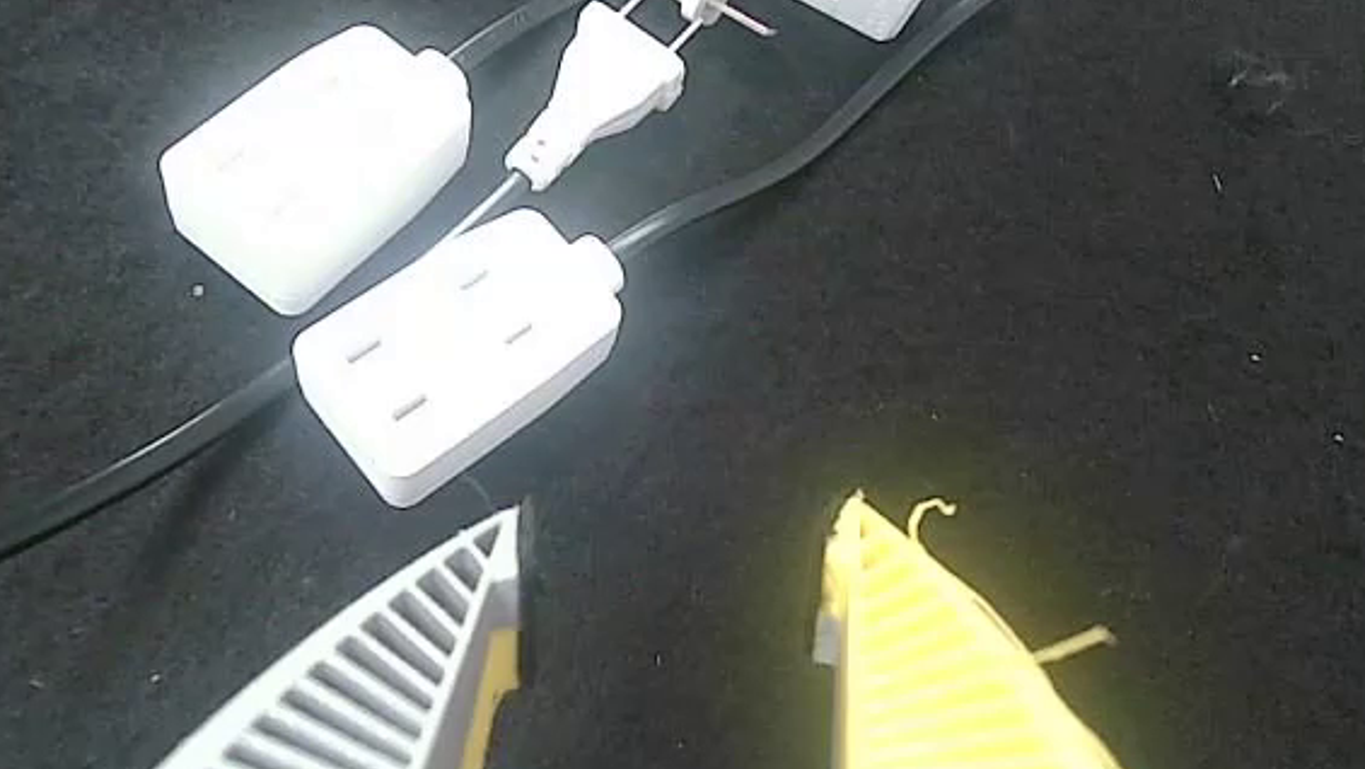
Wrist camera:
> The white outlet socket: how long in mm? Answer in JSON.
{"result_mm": 57}
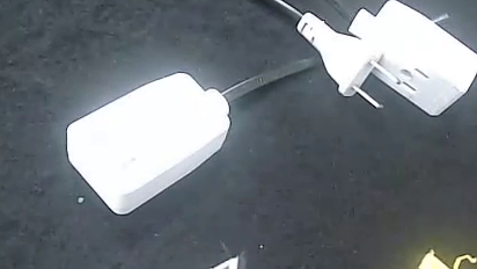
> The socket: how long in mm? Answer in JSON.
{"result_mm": 55}
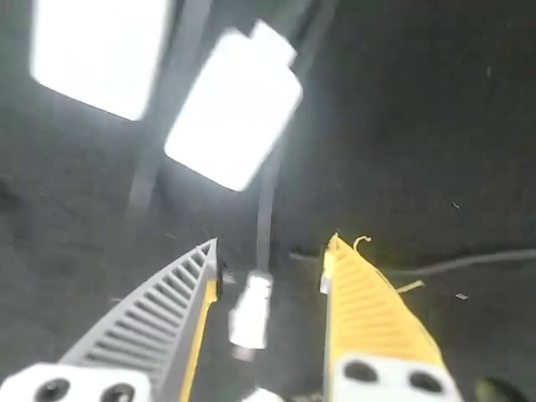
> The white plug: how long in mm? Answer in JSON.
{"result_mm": 57}
